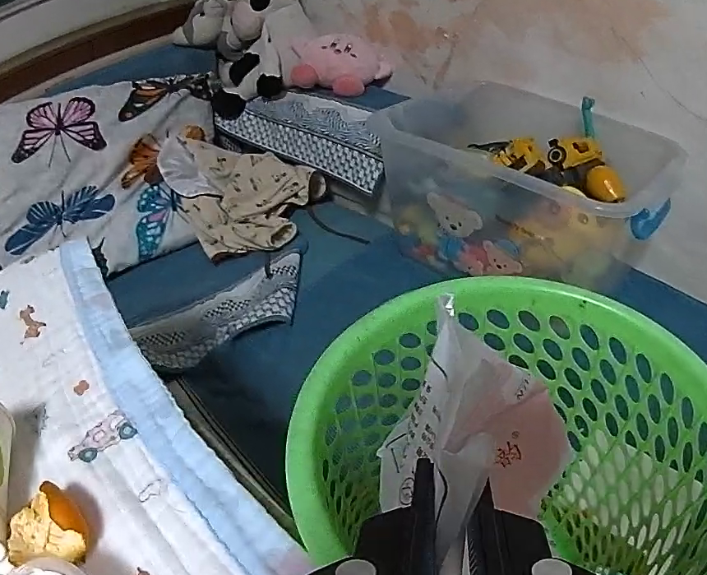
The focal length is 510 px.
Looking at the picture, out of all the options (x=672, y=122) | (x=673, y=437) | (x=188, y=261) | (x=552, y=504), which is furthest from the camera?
(x=188, y=261)

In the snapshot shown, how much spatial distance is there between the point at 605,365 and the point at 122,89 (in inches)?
44.27

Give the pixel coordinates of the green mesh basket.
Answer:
(653, 382)

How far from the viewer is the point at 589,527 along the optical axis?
0.371 m

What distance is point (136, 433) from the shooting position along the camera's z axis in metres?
0.275

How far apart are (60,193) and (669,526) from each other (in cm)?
113.5

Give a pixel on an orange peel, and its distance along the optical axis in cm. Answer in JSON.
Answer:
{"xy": [53, 521], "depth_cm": 20.6}

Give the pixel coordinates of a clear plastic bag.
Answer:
[464, 447]

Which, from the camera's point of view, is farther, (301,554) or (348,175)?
(348,175)

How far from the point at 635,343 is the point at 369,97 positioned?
0.880 m

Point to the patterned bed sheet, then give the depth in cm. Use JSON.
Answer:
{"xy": [62, 357], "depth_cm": 33.4}

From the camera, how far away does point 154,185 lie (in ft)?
3.274

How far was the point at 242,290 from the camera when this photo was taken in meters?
0.845

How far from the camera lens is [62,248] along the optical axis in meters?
0.452

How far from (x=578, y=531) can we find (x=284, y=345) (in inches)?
19.32

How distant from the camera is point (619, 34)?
0.671 meters

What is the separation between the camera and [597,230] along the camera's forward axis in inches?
23.43

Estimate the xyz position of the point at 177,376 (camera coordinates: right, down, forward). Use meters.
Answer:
(-0.269, 0.125, 0.726)

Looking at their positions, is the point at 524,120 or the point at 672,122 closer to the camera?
the point at 672,122

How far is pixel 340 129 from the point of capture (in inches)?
38.38

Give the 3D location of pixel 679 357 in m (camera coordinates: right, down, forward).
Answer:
(0.213, 0.042, 0.282)
